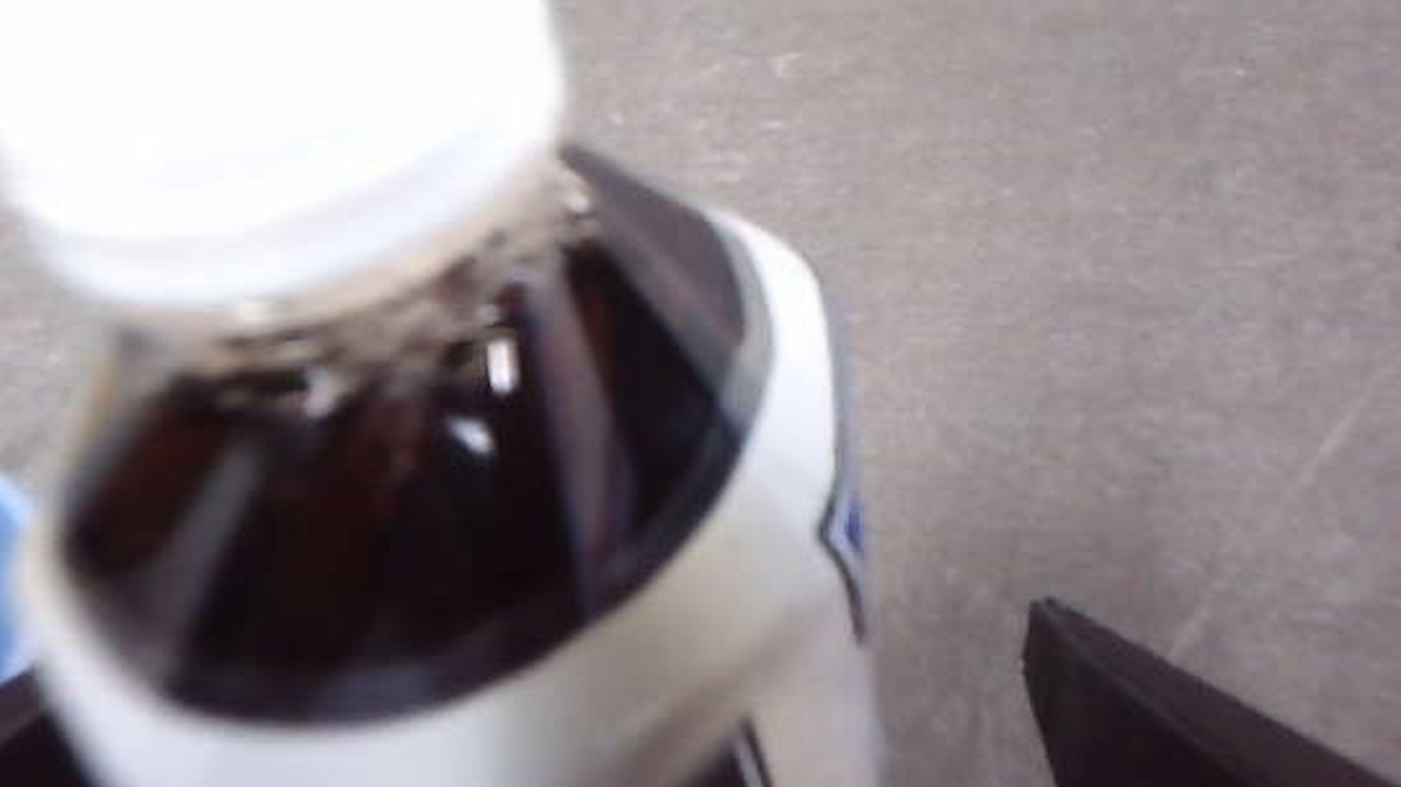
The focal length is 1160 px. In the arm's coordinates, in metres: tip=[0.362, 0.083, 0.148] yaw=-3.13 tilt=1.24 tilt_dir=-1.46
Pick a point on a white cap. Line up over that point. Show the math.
White cap: pixel (246, 63)
Where the gripper would land: (605, 642)
Error right in the picture ≈ -0.007 m
Error up in the picture ≈ -0.003 m
Picture right, in the arm's axes = (cos(yaw), sin(yaw)) = (cos(-3.13), sin(-3.13)) = (-1.000, -0.012)
Picture up, in the arm's axes = (-sin(yaw), cos(yaw)) = (0.012, -1.000)
Move = error right · picture right + error up · picture up = -0.007 · (-1.000, -0.012) + (-0.003) · (0.012, -1.000) = (0.007, 0.003) m
Goal = tip + move = (0.362, 0.083) + (0.007, 0.003) = (0.369, 0.086) m
Distance to move = √(0.007² + 0.003²) = 0.008 m
Lined up before the move (within 0.02 m)? 0.008 < 0.02, so yes
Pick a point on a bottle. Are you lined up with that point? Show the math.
Bottle: pixel (439, 579)
Where the gripper would land: (605, 642)
Error right in the picture ≈ 0.004 m
Error up in the picture ≈ -0.034 m (measured in the arm's xy plane; from this camera angle, the point appears above the landing spot)
Picture right, in the arm's axes = (cos(yaw), sin(yaw)) = (cos(-3.13), sin(-3.13)) = (-1.000, -0.012)
Picture up, in the arm's axes = (-sin(yaw), cos(yaw)) = (0.012, -1.000)
Move = error right · picture right + error up · picture up = 0.004 · (-1.000, -0.012) + (-0.034) · (0.012, -1.000) = (-0.004, 0.034) m
Goal = tip + move = (0.362, 0.083) + (-0.004, 0.034) = (0.358, 0.117) m
Distance to move = √((-0.004)² + 0.034²) = 0.034 m
Lined up (within 0.02 m)? 0.034 ≥ 0.02, so no
